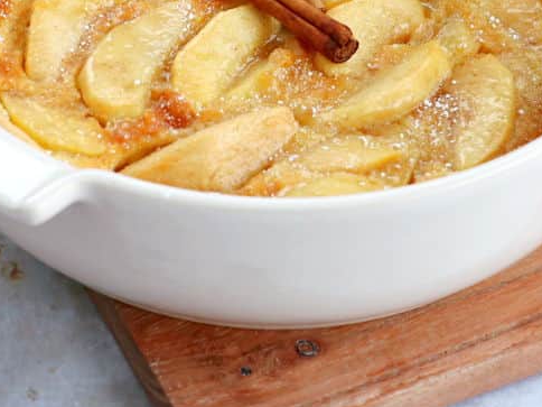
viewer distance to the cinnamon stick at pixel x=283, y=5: 0.750 m
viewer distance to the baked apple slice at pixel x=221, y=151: 0.694 m
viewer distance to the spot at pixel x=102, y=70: 0.737 m
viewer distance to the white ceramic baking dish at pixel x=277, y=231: 0.654 m
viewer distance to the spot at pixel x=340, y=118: 0.722 m
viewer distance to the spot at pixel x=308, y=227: 0.653 m
